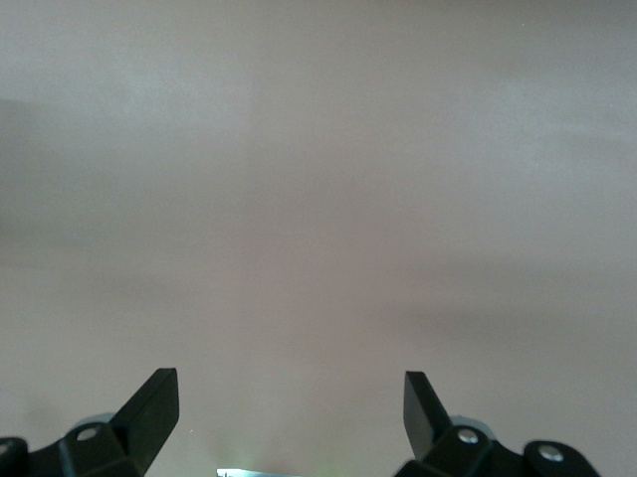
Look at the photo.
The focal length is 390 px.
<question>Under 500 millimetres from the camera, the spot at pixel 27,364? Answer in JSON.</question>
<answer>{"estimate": false}</answer>
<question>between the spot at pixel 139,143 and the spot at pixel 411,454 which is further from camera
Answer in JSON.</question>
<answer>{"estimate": "spot at pixel 411,454"}</answer>
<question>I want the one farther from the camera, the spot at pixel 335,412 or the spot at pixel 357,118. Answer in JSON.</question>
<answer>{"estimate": "spot at pixel 335,412"}</answer>
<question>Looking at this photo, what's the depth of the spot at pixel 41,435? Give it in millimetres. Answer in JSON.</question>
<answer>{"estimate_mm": 671}</answer>
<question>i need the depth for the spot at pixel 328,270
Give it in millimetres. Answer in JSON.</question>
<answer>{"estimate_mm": 598}</answer>
